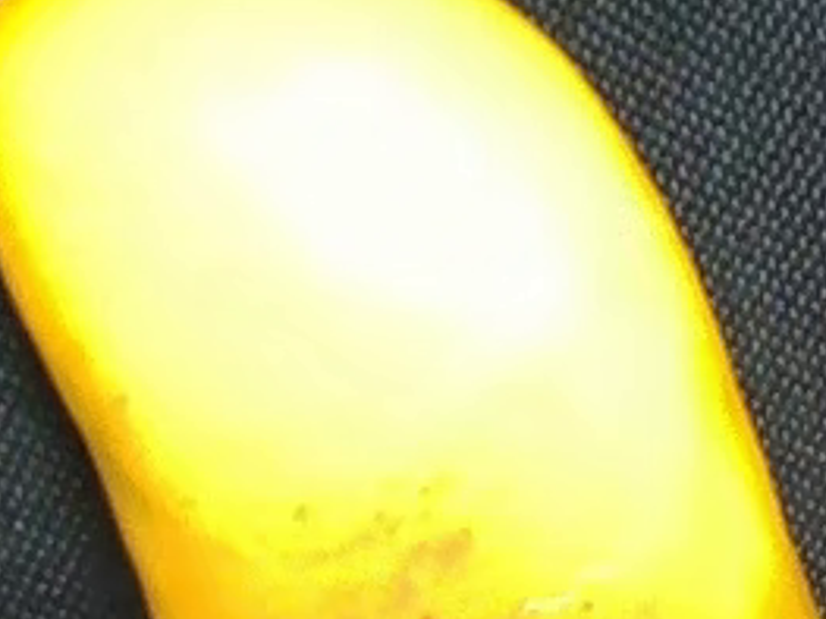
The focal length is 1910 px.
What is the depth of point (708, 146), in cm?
21.1
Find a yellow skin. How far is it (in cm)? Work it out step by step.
Location: (343, 265)
Endpoints: (137, 564), (710, 321)
Apparent size = √((710 - 137)² + (564 - 321)²) = 622 px
True size ≈ 5.5 cm
Distance = focal length × true size / apparent size = 1910 × 5.5 / 622 = 16.9 cm
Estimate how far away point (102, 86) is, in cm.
15.6
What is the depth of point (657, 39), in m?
0.206
